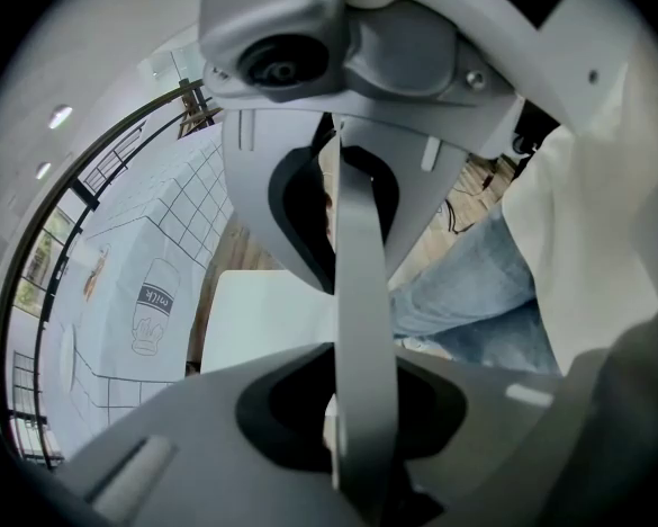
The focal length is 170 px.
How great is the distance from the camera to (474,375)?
3.5 cm

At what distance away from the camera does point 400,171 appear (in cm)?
6.5

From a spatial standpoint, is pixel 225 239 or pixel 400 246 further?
pixel 225 239

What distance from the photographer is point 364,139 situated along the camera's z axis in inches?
2.30

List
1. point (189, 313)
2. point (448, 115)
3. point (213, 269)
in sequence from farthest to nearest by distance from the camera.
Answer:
point (213, 269)
point (189, 313)
point (448, 115)

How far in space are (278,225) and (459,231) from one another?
1.394 meters

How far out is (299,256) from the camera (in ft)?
0.342

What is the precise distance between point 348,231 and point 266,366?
58 mm

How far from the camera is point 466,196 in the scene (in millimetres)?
1189

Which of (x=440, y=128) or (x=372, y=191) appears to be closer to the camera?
(x=440, y=128)

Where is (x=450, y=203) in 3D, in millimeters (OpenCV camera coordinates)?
(1011, -505, 1163)

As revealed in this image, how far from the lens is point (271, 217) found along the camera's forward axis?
0.088 metres

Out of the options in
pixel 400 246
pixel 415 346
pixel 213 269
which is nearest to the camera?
pixel 400 246

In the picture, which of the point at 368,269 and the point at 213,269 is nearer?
the point at 368,269

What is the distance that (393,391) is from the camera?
3.9 centimetres

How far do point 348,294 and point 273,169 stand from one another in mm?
63

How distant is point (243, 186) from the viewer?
0.077m

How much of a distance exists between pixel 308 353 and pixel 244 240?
3.988ft

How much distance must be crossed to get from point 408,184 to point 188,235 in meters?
0.479

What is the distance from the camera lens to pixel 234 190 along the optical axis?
0.080 metres

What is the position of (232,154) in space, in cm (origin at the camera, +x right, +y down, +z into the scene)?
(-4.7, -5.0, 6.6)

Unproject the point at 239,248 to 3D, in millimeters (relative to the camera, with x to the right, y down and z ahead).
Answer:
(-621, -101, 1103)

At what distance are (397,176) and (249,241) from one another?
3.951 ft
